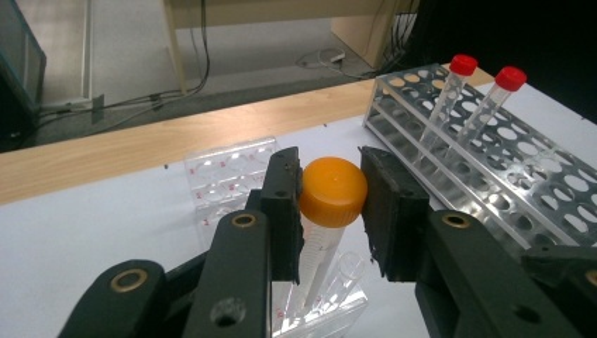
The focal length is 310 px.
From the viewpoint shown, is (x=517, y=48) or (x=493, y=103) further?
(x=517, y=48)

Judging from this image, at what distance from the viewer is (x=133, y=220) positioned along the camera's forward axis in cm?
28.1

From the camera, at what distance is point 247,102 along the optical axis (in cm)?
158.5

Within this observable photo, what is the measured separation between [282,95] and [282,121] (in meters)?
1.277

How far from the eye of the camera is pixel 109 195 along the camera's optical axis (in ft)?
0.973

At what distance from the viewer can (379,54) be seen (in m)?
1.815

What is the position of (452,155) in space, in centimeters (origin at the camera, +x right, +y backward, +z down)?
(15.3, -30.3, -1.4)

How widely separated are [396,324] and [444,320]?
0.660ft

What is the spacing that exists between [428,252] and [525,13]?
1275 millimetres

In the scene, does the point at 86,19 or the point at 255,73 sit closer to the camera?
the point at 255,73

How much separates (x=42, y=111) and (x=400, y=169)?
1758 millimetres

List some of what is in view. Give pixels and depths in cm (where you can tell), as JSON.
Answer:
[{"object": "clear tube", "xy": [317, 257]}, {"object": "metal tube rack", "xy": [507, 162], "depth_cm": 27.3}, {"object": "clear acrylic rack", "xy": [225, 172]}]

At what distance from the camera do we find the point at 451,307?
0.068 meters

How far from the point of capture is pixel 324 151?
14.49 inches

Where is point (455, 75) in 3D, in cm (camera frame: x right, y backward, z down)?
(14.3, -27.6, -8.5)

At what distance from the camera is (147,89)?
5.193 feet

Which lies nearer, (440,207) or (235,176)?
(235,176)

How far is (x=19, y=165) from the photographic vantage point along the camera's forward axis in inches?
13.23
